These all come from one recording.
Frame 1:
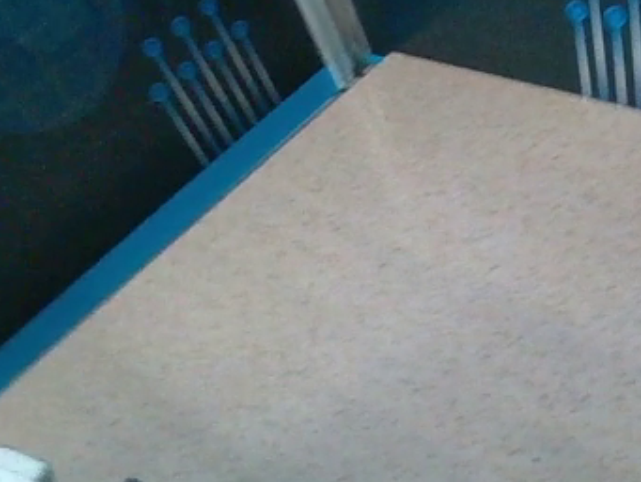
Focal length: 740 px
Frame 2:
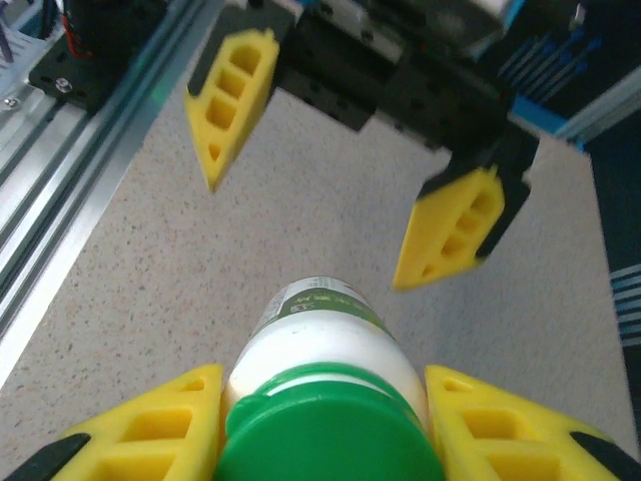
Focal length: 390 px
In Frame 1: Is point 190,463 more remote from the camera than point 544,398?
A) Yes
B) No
A
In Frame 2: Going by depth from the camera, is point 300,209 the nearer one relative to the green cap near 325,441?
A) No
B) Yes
A
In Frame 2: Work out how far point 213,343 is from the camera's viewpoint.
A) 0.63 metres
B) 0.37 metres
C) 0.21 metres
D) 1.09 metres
B
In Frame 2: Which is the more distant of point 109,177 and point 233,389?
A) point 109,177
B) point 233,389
A
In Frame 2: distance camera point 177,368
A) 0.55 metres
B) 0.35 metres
B
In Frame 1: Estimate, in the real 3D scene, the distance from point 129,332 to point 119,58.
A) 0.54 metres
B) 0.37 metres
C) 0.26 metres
C
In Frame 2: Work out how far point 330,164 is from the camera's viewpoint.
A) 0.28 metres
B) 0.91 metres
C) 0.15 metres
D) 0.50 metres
D
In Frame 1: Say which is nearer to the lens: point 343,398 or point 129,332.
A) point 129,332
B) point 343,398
B
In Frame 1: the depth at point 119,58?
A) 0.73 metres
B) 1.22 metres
A
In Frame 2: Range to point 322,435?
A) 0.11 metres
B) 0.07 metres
B
